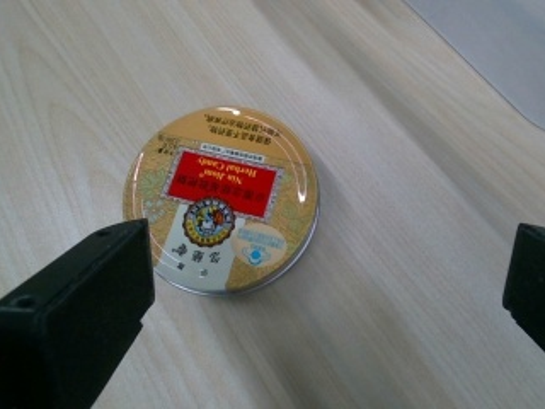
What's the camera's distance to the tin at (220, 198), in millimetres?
132 millimetres
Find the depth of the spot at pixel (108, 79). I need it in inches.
7.1 inches
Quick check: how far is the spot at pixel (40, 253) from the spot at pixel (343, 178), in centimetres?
12.8 centimetres
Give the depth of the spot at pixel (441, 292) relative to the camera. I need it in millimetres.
137 millimetres
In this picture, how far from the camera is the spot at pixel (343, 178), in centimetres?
15.5 centimetres
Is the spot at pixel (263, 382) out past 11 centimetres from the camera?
Yes
